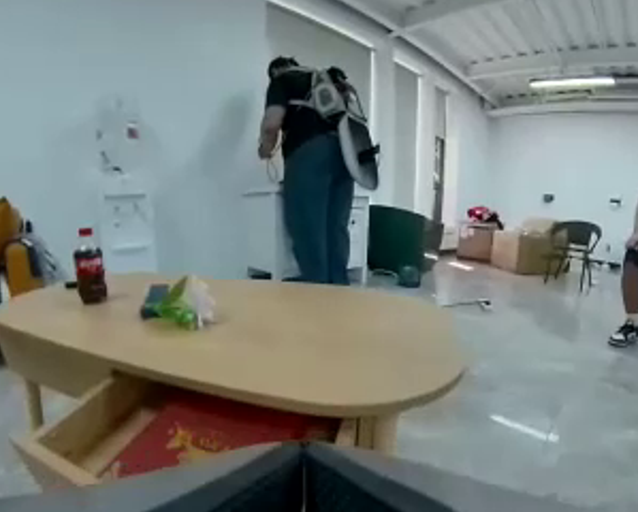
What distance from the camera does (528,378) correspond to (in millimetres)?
1166

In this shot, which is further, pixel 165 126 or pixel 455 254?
pixel 455 254

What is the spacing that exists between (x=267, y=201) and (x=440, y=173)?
371.0 cm

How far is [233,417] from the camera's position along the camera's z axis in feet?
1.167

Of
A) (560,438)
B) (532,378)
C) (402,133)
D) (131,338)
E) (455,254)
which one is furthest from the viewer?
(455,254)

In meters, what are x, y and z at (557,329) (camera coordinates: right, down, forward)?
(1.507, 0.430, 1.736)

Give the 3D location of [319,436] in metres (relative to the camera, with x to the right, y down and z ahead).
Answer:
(0.001, 0.202, 0.328)

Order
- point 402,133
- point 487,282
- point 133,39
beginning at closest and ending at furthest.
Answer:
point 133,39
point 487,282
point 402,133

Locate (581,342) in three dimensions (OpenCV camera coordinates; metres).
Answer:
(1.510, 0.459, 1.520)

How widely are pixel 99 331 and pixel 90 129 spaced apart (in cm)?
189.2

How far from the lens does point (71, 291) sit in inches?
27.33

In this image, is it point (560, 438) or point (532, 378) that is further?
point (532, 378)

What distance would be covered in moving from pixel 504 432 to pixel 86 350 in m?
1.111

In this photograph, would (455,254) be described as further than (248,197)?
Yes

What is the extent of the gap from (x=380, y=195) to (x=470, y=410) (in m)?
3.012

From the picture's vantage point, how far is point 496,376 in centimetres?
119.5

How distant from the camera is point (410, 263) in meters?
3.051

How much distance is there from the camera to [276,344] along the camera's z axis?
0.443 metres

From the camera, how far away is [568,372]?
1.197 metres

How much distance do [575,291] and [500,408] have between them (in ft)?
8.499

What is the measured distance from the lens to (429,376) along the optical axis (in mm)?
357

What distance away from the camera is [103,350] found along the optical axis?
391 mm

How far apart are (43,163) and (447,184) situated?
201.30 inches
